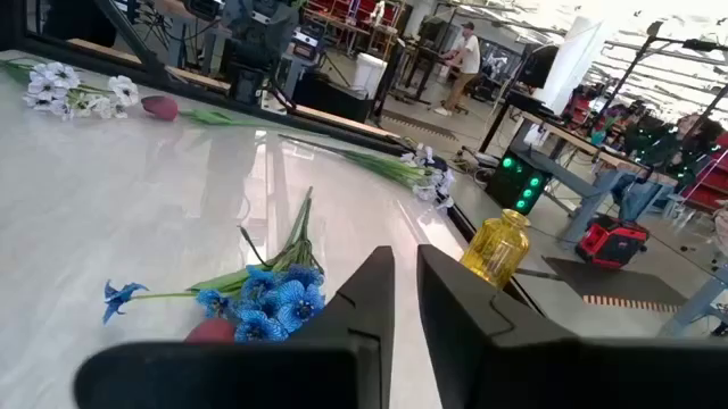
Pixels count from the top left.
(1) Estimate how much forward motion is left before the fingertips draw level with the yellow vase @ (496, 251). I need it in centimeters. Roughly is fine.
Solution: ~30 cm
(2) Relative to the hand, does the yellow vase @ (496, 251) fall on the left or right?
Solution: right
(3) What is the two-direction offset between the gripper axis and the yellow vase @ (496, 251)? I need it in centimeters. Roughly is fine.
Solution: 15 cm to the right, 15 cm down
